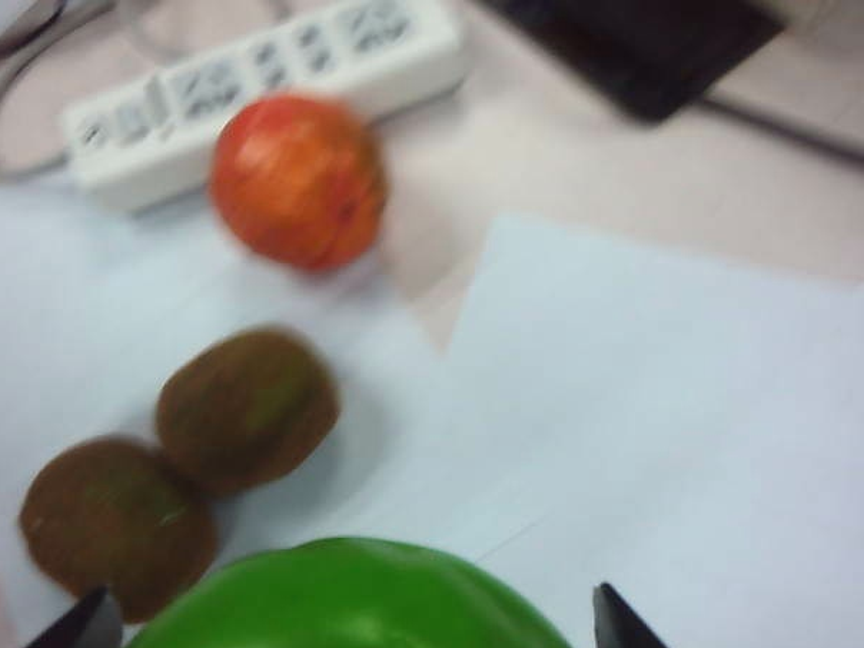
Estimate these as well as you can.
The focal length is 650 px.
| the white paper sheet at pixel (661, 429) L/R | right |
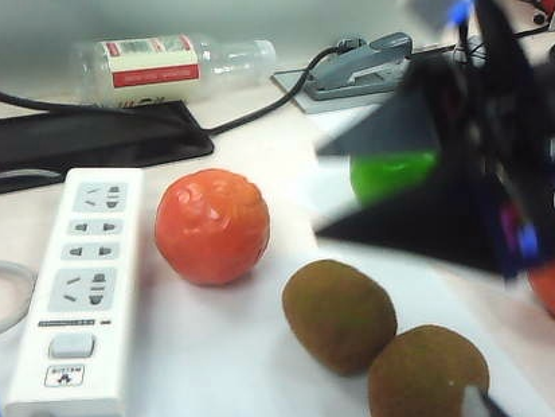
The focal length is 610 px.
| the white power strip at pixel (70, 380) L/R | left |
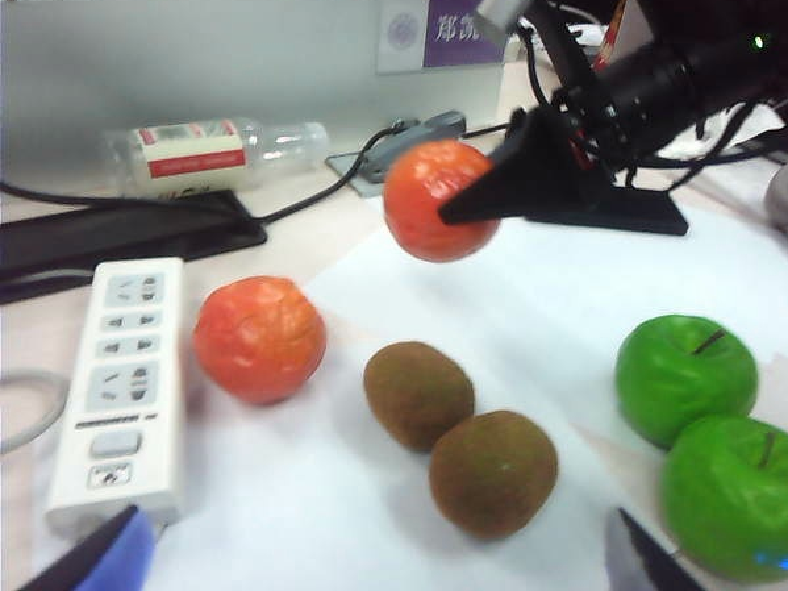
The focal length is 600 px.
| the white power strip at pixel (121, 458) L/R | left |
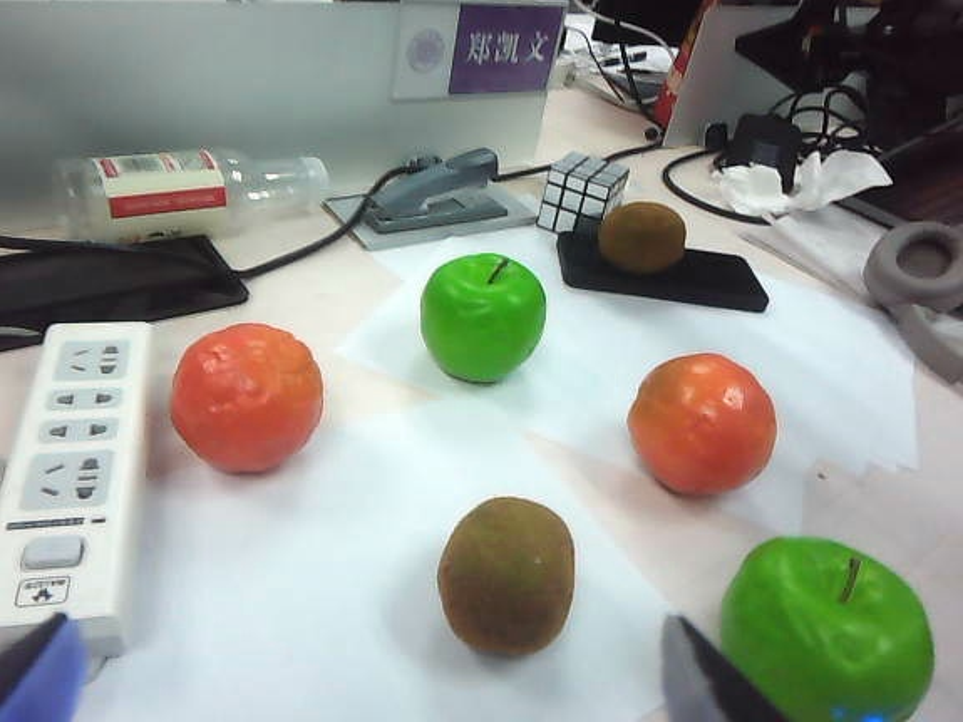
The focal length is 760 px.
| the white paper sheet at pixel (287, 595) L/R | left |
